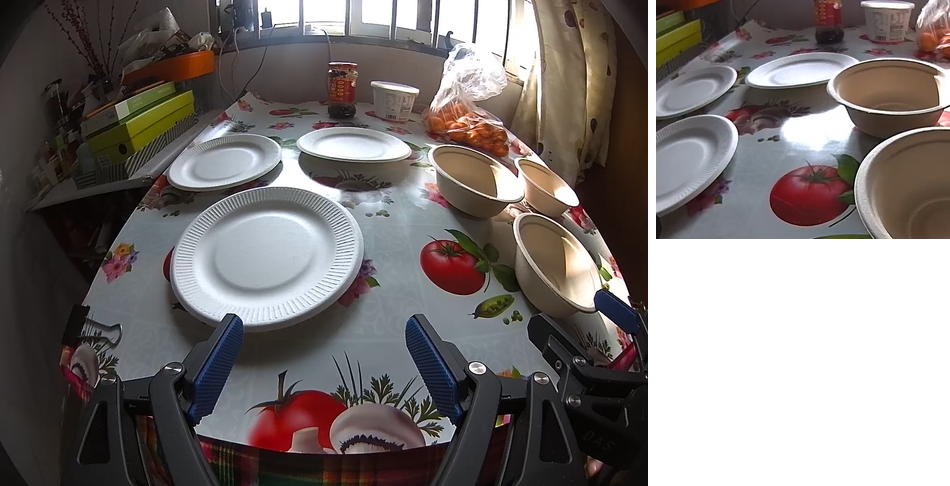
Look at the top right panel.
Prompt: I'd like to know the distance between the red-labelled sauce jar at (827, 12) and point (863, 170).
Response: around 47.6 centimetres

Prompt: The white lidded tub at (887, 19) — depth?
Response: around 52.8 centimetres

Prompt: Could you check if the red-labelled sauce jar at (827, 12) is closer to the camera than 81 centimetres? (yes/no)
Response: yes

